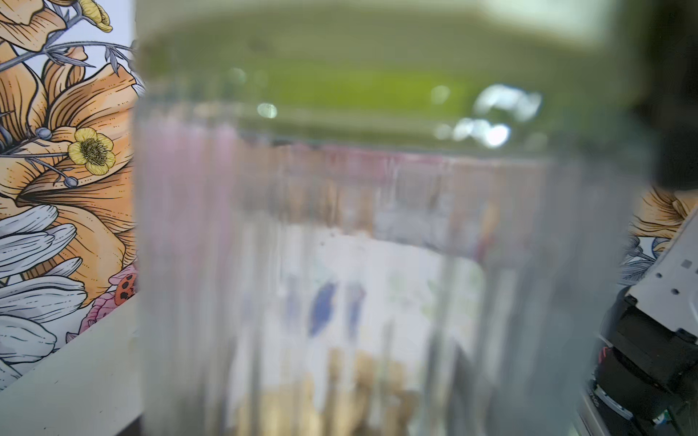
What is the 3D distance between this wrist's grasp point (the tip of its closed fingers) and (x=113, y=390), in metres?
0.41

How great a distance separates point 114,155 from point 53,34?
15.5cm

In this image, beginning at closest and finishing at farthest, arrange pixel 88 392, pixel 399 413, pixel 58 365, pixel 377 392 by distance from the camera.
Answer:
pixel 399 413 → pixel 377 392 → pixel 88 392 → pixel 58 365

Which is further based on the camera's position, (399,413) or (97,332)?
(97,332)

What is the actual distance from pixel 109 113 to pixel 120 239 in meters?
0.20

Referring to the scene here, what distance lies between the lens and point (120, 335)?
383 millimetres

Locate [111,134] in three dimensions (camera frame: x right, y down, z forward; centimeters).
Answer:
(-37.0, -11.5, 39.3)

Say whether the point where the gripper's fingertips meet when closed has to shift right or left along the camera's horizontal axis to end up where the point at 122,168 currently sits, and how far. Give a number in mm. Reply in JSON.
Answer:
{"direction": "left", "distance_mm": 371}

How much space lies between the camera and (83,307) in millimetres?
391

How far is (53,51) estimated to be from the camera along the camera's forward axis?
1.043 ft

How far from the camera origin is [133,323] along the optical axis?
1.325 feet

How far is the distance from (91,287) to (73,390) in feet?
0.47

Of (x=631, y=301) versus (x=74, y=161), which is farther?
(x=74, y=161)

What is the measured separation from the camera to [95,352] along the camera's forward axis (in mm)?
358

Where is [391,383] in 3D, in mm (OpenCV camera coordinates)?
(15, 50, 76)

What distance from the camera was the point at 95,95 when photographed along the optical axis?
36.5cm

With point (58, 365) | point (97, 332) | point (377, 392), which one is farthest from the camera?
point (97, 332)

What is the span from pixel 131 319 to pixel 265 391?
1.130ft

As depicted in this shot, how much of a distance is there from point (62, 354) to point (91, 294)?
0.08 m

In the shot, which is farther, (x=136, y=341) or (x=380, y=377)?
(x=136, y=341)

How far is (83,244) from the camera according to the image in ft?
1.24

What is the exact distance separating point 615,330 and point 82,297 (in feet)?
2.43

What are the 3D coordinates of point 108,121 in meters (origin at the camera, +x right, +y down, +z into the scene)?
(-0.368, -0.133, 0.387)

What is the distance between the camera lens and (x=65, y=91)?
33.3 centimetres

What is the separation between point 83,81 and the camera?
0.35m

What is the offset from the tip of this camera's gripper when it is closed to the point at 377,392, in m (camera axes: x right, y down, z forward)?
(0.030, 0.092, 0.109)

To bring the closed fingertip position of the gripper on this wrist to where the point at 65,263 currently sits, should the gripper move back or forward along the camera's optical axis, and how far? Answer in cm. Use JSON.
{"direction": "forward", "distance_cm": 26.5}
